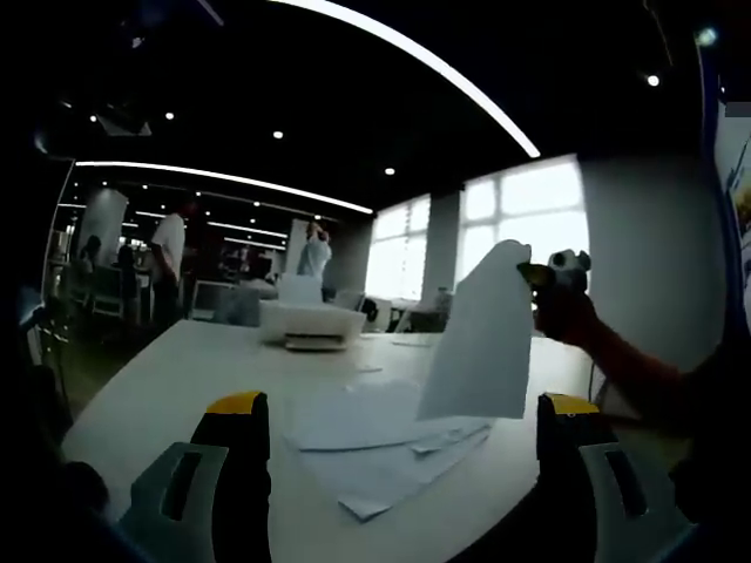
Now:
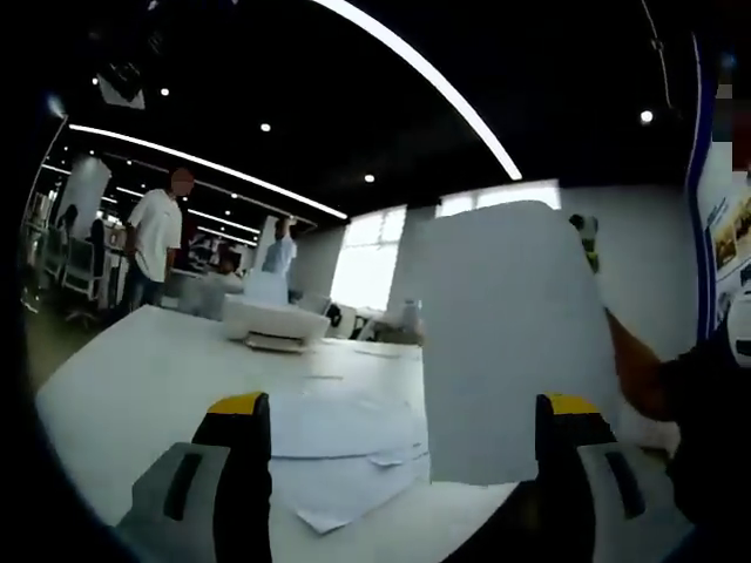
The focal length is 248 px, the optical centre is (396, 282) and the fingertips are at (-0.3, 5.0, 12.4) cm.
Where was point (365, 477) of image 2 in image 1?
[405, 464]
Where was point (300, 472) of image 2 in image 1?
[340, 462]
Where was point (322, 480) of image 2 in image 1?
[362, 469]
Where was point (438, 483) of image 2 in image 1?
[476, 467]
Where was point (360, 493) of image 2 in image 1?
[400, 479]
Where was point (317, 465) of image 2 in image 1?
[356, 455]
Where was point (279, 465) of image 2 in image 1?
[320, 457]
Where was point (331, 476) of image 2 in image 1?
[371, 465]
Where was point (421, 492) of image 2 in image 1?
[461, 475]
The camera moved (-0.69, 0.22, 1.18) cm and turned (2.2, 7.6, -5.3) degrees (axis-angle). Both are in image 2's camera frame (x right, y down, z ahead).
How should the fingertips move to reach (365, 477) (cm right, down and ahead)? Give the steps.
In image 1: (405, 464)
Lens distortion: too large to triangulate
Depth by eye ≈ 24.9 cm
Right of the camera ≈ -4.1 cm
Down from the camera ≈ 25.8 cm
Offset = (right, down, depth) - fingertips = (-4.1, 25.8, 24.9) - (-0.3, 5.0, 12.4) = (-3.8, 20.8, 12.5) cm
Between the fingers? no
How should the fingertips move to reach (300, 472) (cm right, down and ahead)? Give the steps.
In image 1: (340, 462)
Lens distortion: too large to triangulate
Depth by eye ≈ 22.7 cm
Right of the camera ≈ -12.1 cm
Down from the camera ≈ 24.0 cm
Offset = (right, down, depth) - fingertips = (-12.1, 24.0, 22.7) - (-0.3, 5.0, 12.4) = (-11.8, 19.0, 10.3) cm
Between the fingers? no
